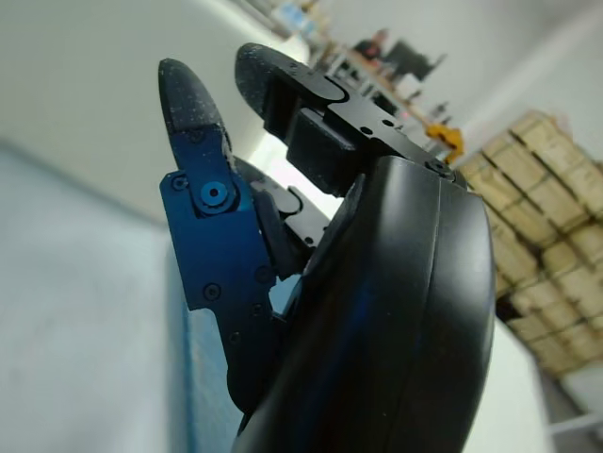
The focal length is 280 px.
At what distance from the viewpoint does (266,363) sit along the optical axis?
0.069 m

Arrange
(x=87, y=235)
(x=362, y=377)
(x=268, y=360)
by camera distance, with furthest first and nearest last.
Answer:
1. (x=87, y=235)
2. (x=268, y=360)
3. (x=362, y=377)

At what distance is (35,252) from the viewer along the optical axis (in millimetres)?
189

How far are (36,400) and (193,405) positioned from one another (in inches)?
3.26

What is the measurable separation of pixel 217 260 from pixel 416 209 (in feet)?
0.160

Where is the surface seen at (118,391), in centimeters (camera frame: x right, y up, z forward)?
(-10.2, -9.8, 16.4)

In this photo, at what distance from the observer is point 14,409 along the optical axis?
13.4cm

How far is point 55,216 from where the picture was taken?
21.0cm

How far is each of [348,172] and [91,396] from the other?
0.184 meters

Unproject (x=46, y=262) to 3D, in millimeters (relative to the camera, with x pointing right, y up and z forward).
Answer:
(-165, -27, 188)

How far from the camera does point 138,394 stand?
168 mm

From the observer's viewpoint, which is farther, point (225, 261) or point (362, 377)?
point (225, 261)

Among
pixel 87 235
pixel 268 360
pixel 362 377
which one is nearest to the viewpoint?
pixel 362 377

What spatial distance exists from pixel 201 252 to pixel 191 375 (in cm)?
15.9

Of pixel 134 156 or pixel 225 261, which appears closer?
pixel 225 261

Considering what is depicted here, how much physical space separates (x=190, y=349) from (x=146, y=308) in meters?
0.044

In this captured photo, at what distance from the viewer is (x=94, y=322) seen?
18.0 centimetres

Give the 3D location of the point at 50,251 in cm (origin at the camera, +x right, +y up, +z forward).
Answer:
(-16.8, -2.0, 19.4)

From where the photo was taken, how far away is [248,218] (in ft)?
0.239

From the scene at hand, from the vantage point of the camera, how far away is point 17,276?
0.174 m

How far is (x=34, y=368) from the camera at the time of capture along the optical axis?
14.9 cm

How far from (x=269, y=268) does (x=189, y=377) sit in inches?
6.38

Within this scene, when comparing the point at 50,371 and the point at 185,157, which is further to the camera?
the point at 50,371
